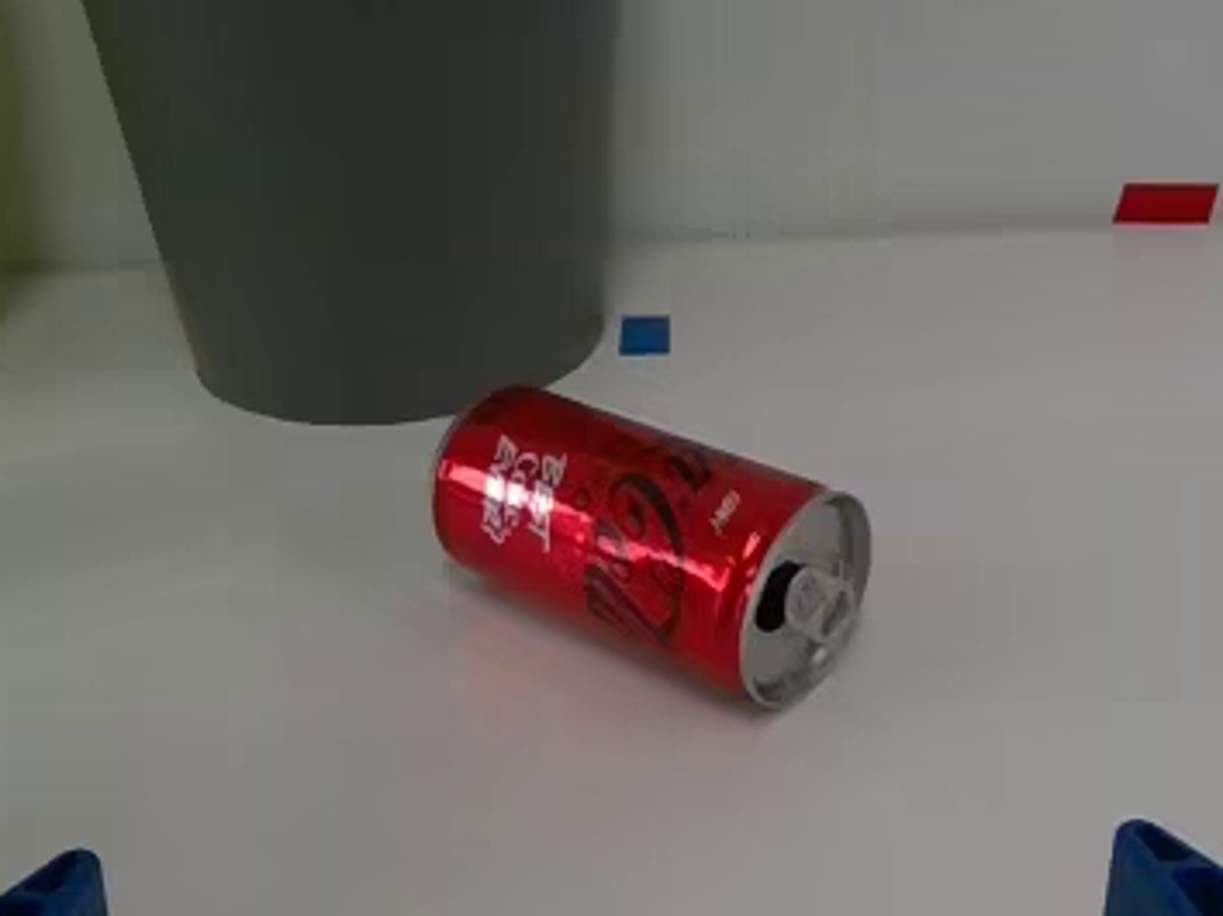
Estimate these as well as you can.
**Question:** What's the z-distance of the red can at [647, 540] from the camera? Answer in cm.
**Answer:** Maybe 31.3 cm.

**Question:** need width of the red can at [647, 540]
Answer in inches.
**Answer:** Something like 2.0 in.

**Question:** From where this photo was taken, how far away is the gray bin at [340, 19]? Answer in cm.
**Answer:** About 39.1 cm.

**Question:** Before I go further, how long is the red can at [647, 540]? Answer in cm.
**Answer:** Around 11.5 cm long.

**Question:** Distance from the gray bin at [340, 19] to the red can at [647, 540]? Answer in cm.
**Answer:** I get 18.8 cm.

